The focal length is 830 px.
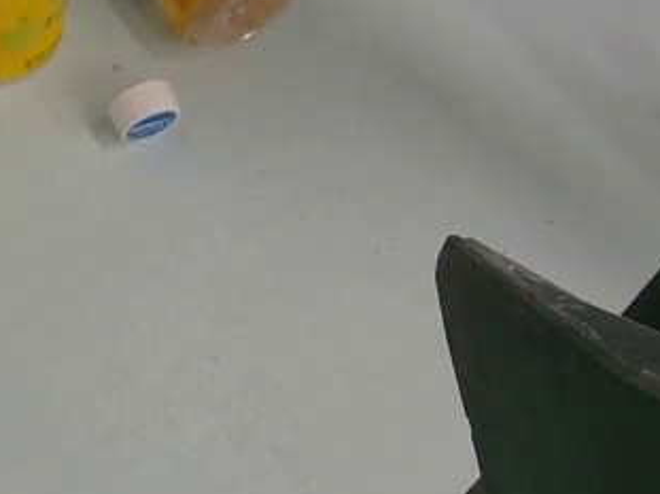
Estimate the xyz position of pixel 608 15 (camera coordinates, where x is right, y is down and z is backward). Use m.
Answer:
(0.171, -0.145, -0.532)

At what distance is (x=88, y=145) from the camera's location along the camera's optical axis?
0.365 m

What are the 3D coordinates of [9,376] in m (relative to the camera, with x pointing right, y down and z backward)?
(-0.126, 0.051, -0.317)

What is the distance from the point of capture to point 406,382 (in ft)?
1.259

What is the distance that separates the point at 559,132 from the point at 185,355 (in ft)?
0.824

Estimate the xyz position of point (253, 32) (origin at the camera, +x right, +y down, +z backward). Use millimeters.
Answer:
(-39, -110, -418)

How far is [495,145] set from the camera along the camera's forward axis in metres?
0.456

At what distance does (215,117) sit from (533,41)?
21.0 centimetres

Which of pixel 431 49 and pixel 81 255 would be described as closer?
pixel 81 255

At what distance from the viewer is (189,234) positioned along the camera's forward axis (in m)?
0.369

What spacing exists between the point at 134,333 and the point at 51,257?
0.048m

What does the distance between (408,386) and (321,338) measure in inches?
1.74

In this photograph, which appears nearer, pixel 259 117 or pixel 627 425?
pixel 627 425

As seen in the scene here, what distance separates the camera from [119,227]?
35.7 cm

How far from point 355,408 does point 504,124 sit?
186mm

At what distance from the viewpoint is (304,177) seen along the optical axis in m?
0.403

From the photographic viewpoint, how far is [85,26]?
38.8 centimetres

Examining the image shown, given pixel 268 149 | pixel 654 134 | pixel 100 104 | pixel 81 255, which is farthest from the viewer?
pixel 654 134

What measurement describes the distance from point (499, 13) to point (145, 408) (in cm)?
31.4

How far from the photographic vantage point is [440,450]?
0.378 meters

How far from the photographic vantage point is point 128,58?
391mm

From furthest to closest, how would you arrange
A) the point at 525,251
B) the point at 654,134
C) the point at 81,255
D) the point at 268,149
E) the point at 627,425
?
the point at 654,134 > the point at 525,251 > the point at 268,149 > the point at 81,255 > the point at 627,425

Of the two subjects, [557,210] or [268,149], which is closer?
[268,149]
